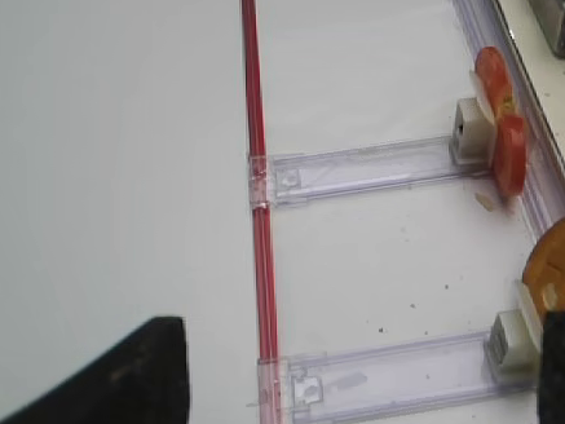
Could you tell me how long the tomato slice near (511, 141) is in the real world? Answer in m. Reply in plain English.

At full length, the tomato slice near (511, 141) measures close to 0.047 m.

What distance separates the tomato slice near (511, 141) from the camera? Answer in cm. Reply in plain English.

In this image, the depth of the tomato slice near (511, 141) is roughly 34.7 cm.

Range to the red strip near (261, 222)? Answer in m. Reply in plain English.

The red strip near (261, 222) is at a depth of 0.392 m.

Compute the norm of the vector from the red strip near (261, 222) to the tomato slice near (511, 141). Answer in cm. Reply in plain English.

The actual distance between the red strip near (261, 222) and the tomato slice near (511, 141) is close to 15.7 cm.

